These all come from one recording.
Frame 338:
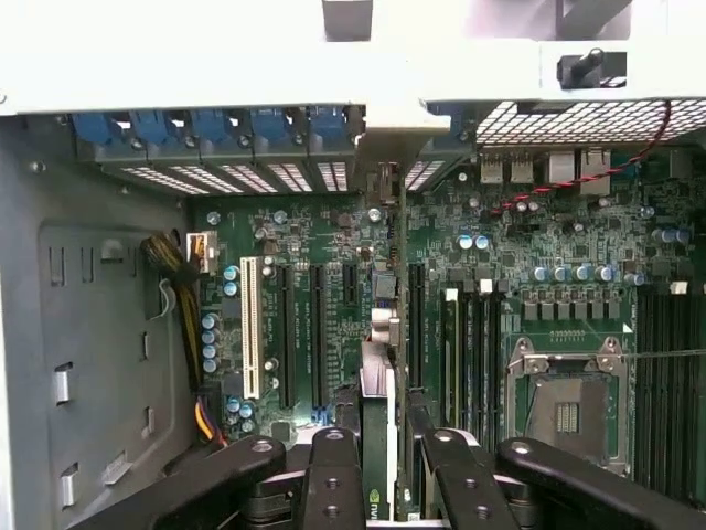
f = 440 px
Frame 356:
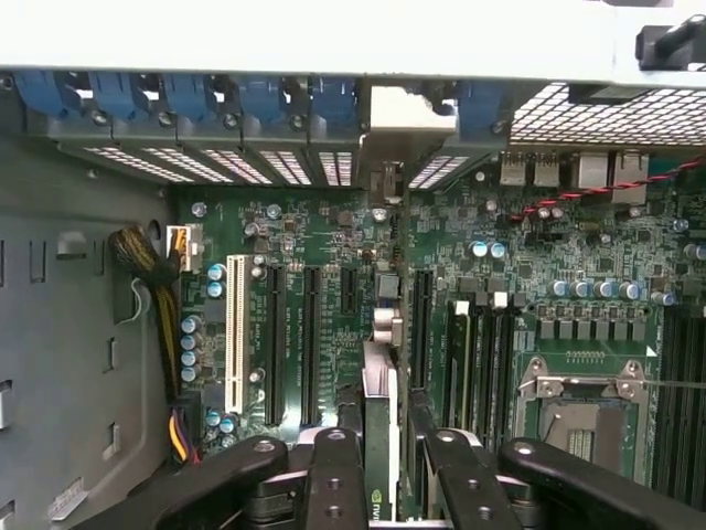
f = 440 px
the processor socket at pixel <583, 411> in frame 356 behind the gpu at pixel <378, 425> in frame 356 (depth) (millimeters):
116
